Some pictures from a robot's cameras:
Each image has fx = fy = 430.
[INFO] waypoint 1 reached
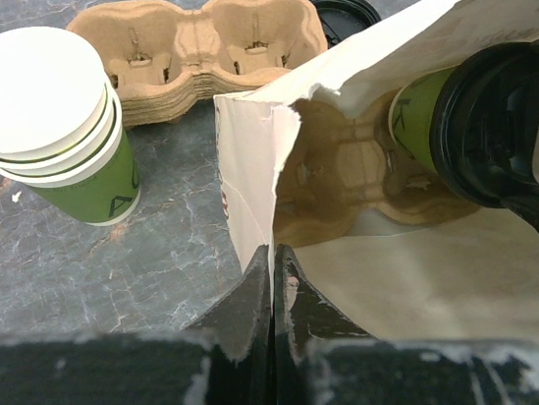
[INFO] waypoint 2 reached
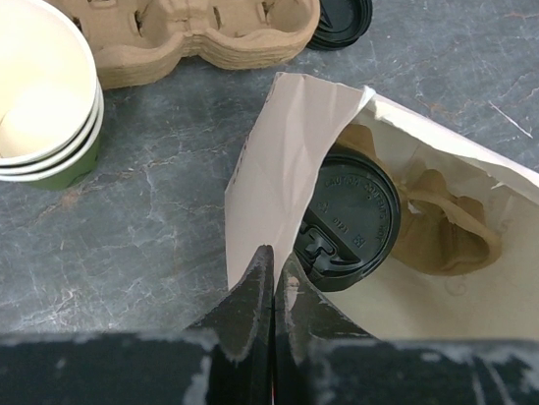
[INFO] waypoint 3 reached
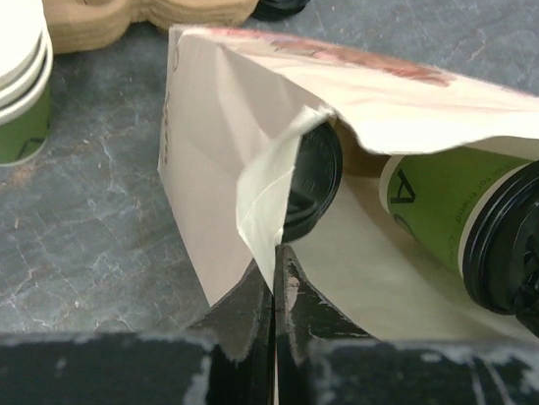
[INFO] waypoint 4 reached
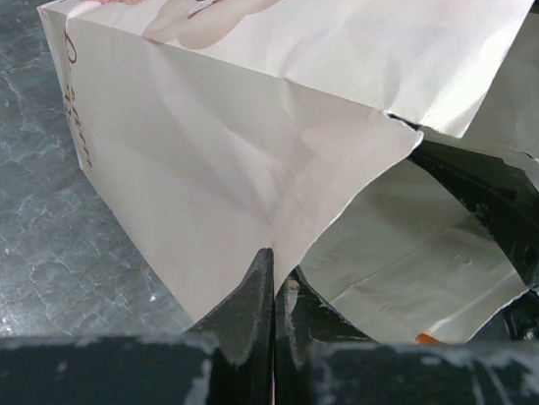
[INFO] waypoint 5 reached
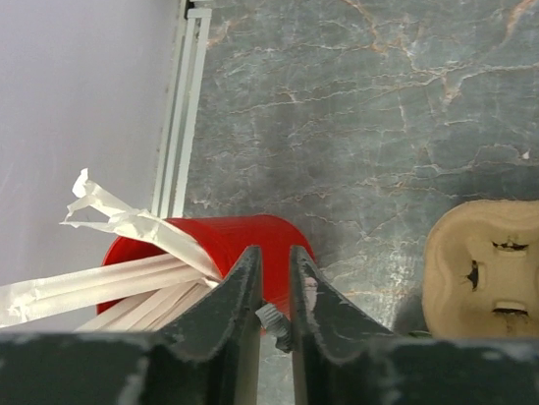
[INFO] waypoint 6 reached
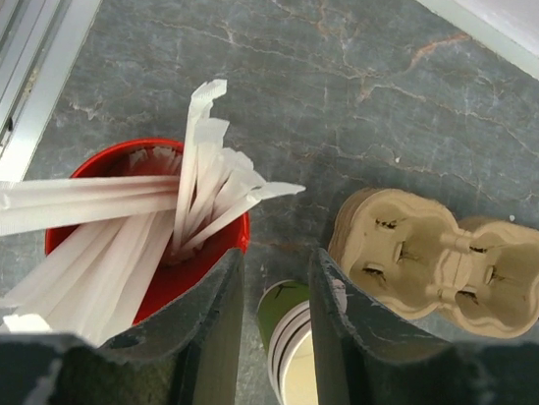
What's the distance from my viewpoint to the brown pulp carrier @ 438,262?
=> About 14.4in
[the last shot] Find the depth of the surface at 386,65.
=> About 16.3in
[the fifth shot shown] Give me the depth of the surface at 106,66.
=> About 17.0in
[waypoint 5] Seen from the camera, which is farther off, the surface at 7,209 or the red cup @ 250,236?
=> The surface at 7,209
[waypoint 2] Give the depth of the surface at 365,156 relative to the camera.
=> About 10.0in
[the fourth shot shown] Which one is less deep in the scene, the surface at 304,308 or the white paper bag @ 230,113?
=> The surface at 304,308
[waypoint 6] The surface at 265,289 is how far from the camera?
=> About 16.0in
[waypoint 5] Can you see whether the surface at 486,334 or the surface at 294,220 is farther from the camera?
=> The surface at 294,220
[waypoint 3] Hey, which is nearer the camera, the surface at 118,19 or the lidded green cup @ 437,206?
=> The lidded green cup @ 437,206
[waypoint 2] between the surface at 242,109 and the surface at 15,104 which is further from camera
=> The surface at 242,109
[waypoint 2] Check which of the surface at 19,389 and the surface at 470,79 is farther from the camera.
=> The surface at 470,79
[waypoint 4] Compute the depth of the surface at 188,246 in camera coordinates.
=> About 7.3in
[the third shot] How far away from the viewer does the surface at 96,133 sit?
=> About 13.4in
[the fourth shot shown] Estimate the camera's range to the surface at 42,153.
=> About 12.4in
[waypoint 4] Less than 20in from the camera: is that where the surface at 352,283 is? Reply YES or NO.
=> YES
